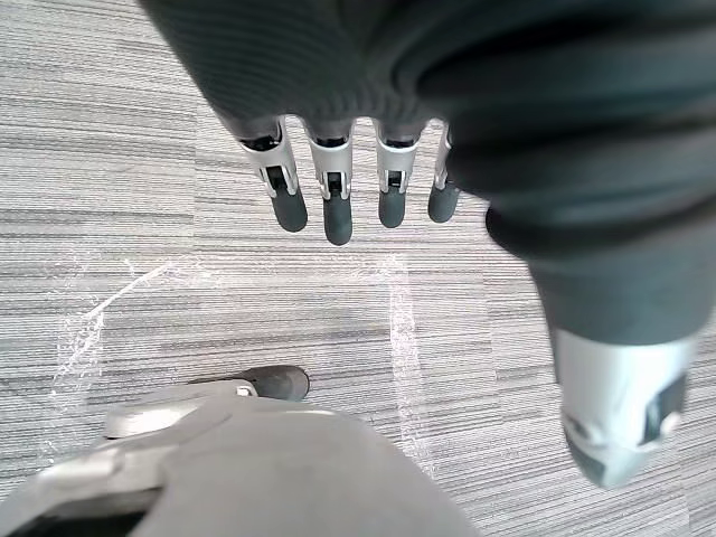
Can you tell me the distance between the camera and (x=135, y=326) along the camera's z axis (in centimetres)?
50.1

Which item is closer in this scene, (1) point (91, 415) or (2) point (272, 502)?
(2) point (272, 502)

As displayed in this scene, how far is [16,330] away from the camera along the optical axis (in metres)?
0.461

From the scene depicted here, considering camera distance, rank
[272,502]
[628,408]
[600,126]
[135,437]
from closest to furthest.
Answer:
[600,126] < [628,408] < [272,502] < [135,437]

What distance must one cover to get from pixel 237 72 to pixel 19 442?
636 millimetres

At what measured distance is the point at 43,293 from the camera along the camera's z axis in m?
0.475

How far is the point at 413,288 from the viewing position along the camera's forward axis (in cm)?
64.3

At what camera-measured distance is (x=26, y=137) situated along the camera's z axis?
19.66 inches

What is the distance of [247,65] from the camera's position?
0.067 metres

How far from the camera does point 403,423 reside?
1.955 feet

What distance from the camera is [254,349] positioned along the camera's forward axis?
0.542 m

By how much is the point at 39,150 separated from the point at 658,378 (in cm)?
73.6

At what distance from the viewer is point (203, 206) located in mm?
554

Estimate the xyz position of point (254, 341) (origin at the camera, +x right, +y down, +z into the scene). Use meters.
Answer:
(-0.185, 0.102, 0.544)

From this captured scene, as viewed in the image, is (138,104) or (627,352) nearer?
(627,352)

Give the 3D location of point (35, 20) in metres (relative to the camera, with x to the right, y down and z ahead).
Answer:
(-0.541, -0.417, 0.524)

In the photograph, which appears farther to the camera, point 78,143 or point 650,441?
point 78,143

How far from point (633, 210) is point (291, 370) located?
544mm

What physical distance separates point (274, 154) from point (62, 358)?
1.799ft

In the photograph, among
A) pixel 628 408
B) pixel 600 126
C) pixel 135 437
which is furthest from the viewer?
pixel 135 437

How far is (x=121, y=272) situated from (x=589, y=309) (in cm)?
60.7

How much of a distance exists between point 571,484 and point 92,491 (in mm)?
815

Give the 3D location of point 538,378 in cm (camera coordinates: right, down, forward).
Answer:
(34.8, 20.5, 69.4)
